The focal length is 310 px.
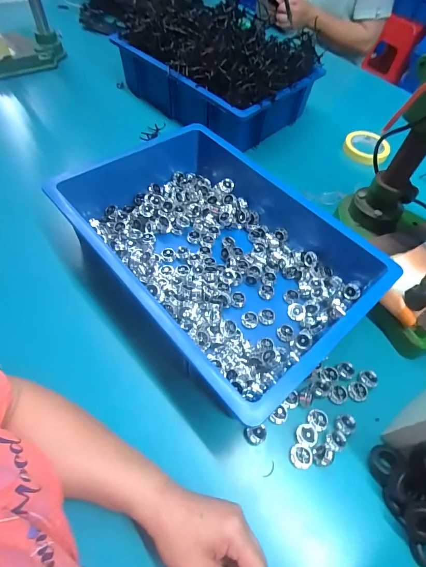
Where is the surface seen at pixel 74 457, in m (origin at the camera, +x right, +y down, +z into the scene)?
(-0.140, 0.176, 0.311)

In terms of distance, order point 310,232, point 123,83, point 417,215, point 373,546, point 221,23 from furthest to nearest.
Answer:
1. point 123,83
2. point 221,23
3. point 417,215
4. point 310,232
5. point 373,546

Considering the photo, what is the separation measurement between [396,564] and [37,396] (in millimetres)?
438

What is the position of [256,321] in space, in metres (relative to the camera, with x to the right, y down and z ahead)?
(0.066, 0.058, 0.465)

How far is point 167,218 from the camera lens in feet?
1.877

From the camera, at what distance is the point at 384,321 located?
47.2cm

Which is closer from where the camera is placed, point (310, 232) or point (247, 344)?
point (247, 344)

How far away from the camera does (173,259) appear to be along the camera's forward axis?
528 millimetres

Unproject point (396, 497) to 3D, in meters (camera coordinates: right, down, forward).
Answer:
(0.207, 0.243, 0.348)

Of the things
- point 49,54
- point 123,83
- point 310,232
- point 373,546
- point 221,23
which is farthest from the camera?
point 49,54

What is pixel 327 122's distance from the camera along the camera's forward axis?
0.905 metres

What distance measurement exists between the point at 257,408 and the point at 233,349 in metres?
0.122

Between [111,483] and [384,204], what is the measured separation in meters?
0.576

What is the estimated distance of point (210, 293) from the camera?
0.474 metres

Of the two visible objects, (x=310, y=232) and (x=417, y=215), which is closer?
(x=310, y=232)

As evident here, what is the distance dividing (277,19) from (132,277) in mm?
1490

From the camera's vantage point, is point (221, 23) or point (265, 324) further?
point (221, 23)

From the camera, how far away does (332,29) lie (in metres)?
1.168

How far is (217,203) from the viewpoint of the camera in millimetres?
596

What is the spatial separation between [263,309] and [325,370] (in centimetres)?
12.3

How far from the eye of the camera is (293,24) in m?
1.280

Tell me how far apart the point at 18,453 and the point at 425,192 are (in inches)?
34.37

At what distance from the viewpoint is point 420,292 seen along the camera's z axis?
432 mm
